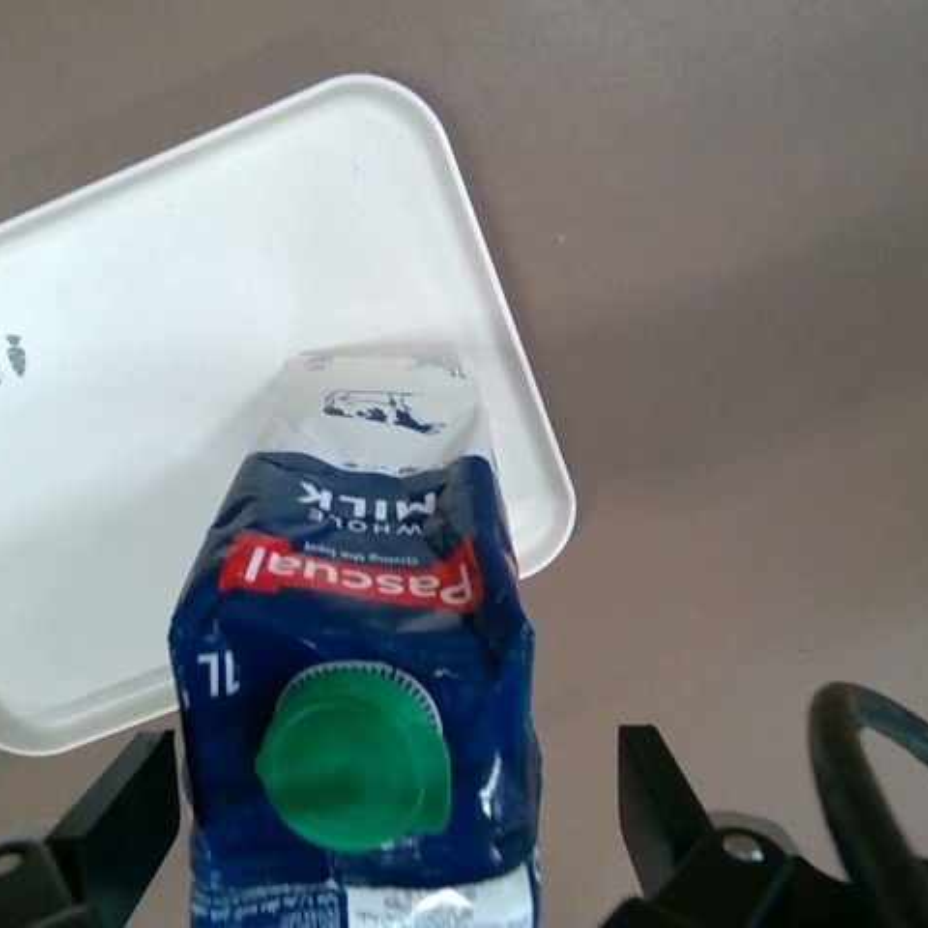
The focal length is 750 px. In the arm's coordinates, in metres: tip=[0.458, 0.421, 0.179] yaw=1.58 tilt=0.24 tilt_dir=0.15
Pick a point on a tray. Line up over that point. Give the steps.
Tray: at (49, 387)
Where the gripper would land: (398, 739)
Offset right in the picture: about -0.145 m
Offset up in the picture: about 0.040 m
Picture right, in the arm's axes = (cos(yaw), sin(yaw)) = (cos(1.58), sin(1.58)) = (-0.009, 1.000)
Picture up, in the arm's axes = (-sin(yaw), cos(yaw)) = (-1.000, -0.009)
Move = offset right * picture right + offset up * picture up = -0.145 * (-0.009, 1.000) + 0.040 * (-1.000, -0.009) = (-0.039, -0.145) m
Goal = tip + move = (0.458, 0.421) + (-0.039, -0.145) = (0.419, 0.276) m
Length of the move = sqrt((-0.039)^2 + (-0.145)^2) = 0.150 m
Lined up to begin with (within 0.02 m)? 0.150 >= 0.02, so no
